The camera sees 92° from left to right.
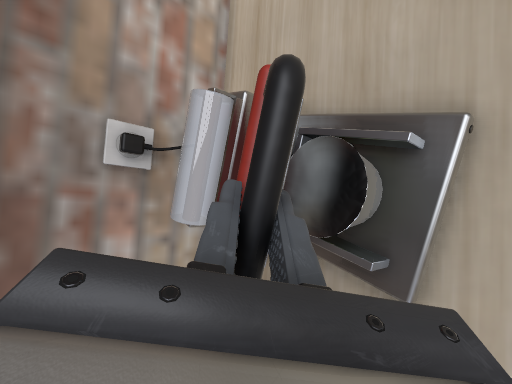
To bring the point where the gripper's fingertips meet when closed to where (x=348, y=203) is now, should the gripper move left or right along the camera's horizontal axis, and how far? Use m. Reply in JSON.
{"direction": "right", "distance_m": 0.094}

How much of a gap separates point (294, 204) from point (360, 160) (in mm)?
94

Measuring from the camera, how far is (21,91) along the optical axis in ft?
1.251

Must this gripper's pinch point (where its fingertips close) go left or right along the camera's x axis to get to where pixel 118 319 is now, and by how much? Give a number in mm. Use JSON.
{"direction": "left", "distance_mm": 26}

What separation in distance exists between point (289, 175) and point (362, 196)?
0.099 meters

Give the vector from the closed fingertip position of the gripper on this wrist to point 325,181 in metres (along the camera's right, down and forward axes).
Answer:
(0.077, -0.016, 0.117)

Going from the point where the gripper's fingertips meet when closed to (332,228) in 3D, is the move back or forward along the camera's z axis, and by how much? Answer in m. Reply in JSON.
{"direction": "forward", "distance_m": 0.106}

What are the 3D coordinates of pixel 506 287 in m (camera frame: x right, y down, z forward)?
(0.218, 0.083, 0.214)

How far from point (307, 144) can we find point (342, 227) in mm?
106

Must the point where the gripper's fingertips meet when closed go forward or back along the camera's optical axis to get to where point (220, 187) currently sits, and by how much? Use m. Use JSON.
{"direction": "forward", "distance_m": 0.173}

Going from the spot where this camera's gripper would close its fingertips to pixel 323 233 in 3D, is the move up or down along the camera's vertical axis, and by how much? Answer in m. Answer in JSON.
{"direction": "down", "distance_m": 0.041}

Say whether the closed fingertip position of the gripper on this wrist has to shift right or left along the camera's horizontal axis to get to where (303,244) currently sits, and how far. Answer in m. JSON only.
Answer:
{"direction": "right", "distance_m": 0.021}

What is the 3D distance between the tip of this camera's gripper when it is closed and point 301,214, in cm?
15.2

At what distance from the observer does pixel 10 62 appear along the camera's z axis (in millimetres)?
374

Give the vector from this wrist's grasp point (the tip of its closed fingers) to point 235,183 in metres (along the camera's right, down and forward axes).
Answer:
(-0.011, -0.009, -0.012)

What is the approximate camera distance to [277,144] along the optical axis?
110 mm

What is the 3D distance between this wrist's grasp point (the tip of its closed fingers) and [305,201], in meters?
0.149

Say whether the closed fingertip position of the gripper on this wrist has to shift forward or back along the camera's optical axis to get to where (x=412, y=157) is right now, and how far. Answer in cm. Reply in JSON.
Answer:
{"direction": "forward", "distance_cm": 10.8}

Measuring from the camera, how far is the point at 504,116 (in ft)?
0.733

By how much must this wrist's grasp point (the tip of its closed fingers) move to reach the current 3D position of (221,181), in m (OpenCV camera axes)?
(-0.044, -0.018, 0.172)
